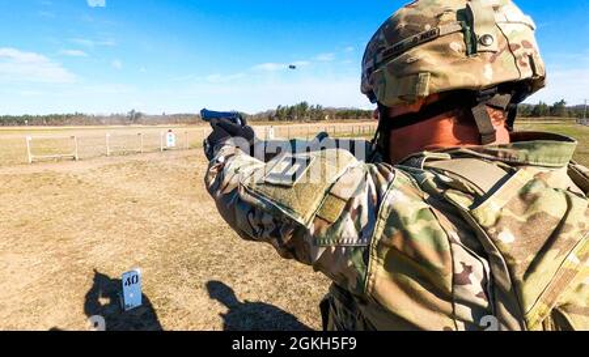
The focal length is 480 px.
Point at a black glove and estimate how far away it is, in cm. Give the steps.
Location: (227, 135)
Endpoints: (204, 141), (254, 132)
Apparent size = √((254 - 204)² + (141 - 132)²) = 51 px
Physical size ≈ 11.9 cm
Depth = focal length × physical size / apparent size = 480 × 11.9 / 51 = 112.0 cm
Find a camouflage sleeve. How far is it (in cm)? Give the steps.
Location: (304, 207)
Endpoints: (208, 173), (372, 230)
Apparent size = √((372 - 208)² + (230 - 173)²) = 174 px
Physical size ≈ 29.3 cm
Depth = focal length × physical size / apparent size = 480 × 29.3 / 174 = 80.8 cm
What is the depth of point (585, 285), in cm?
76.9
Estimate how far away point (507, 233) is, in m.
0.752
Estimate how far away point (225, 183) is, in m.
0.915
